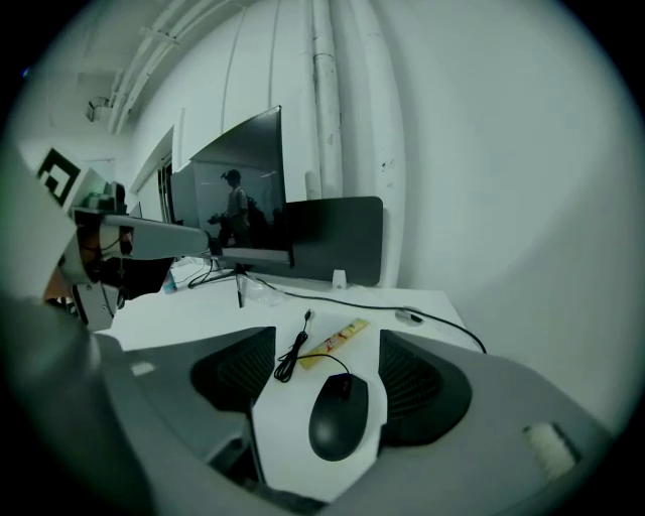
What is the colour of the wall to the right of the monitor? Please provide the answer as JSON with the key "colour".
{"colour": "white"}
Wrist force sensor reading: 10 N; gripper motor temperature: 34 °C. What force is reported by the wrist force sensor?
The wrist force sensor reports a force of 10 N.
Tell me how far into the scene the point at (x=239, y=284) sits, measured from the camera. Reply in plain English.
45.6 centimetres from the camera.
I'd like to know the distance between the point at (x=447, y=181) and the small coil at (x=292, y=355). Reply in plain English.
59.0 centimetres
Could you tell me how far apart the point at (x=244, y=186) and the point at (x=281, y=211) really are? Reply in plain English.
approx 12.0 centimetres
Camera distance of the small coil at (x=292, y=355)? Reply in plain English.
I'd estimate 22.1 centimetres.
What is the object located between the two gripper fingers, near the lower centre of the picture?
It is a computer mouse.
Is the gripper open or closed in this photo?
The gripper is open.
